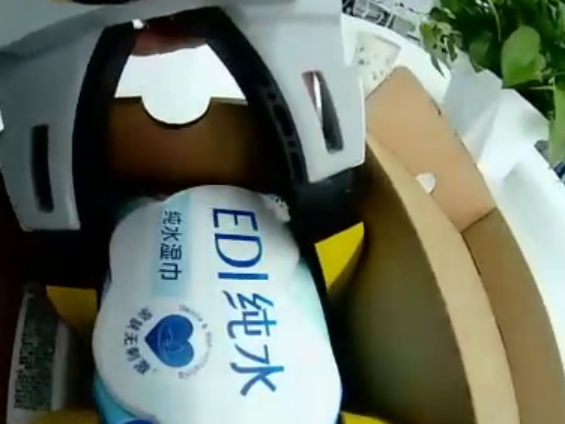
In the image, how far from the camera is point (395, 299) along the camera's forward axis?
3.86 inches

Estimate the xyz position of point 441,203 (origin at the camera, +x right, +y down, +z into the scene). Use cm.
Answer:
(10.8, -0.9, 19.7)

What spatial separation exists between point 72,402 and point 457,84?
0.488 m

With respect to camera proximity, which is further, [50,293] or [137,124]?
[137,124]

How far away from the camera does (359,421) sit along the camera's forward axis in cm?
8.2

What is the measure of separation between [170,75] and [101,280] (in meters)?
0.322

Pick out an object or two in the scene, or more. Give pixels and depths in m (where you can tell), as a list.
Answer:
- green plant [525, 23]
- printed slip [41, 375]: 0.082 m

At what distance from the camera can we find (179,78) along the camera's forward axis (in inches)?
13.42

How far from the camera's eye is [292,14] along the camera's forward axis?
71 millimetres

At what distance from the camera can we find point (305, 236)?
4.34 inches

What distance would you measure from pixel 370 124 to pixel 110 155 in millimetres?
120

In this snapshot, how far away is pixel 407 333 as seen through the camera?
3.51 inches

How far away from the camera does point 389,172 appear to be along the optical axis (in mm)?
120

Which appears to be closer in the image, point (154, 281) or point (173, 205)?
point (154, 281)

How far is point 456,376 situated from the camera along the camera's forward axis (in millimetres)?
67

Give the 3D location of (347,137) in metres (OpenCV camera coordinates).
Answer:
(0.021, -0.023, 0.095)
